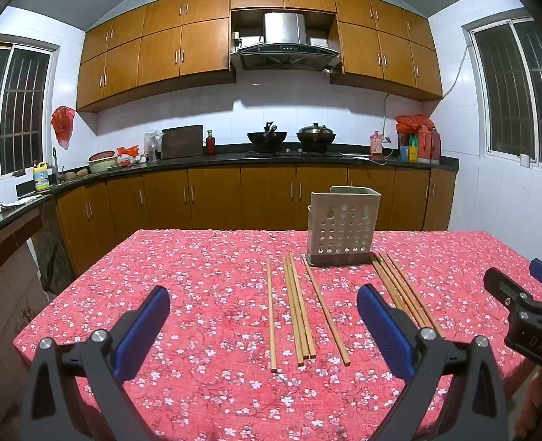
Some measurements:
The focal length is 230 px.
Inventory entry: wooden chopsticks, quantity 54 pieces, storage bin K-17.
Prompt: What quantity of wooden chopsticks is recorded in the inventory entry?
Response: The inventory entry records a quantity of 54 pieces.

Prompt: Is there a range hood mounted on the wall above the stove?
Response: Yes, a range hood is mounted above the stove.

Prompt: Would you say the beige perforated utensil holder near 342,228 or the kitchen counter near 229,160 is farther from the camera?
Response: kitchen counter

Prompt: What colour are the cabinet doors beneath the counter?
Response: Brown

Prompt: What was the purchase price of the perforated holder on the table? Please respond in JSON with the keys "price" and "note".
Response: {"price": null, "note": "The purchase price cannot be determined from the photo."}

